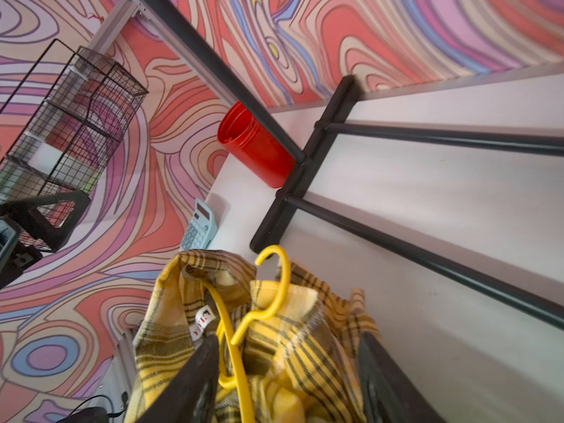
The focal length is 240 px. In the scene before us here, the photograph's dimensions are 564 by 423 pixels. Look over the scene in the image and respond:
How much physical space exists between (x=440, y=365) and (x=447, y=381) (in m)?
0.01

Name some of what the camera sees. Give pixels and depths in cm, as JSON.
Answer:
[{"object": "blue calculator", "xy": [198, 229], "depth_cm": 64.1}]

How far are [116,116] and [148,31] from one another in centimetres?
22.7

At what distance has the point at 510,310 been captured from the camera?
230mm

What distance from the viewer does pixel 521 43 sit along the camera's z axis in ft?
1.03

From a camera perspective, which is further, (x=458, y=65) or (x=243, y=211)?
(x=243, y=211)

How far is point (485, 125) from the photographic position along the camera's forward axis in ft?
1.04

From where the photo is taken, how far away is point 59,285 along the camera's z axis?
0.60m

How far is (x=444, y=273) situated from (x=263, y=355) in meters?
0.21

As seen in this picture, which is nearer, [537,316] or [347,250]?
[537,316]

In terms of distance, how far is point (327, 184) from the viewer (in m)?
0.46

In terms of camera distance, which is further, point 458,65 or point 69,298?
point 69,298

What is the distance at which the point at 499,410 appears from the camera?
21.1 cm

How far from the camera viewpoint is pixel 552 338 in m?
0.21

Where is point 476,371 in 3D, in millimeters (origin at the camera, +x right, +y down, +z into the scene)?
(196, 150, 230)

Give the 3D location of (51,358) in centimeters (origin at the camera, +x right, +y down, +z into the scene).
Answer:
(-57.2, 34.2, 61.1)

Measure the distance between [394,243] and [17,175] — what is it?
2.359 ft

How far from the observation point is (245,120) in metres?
0.51
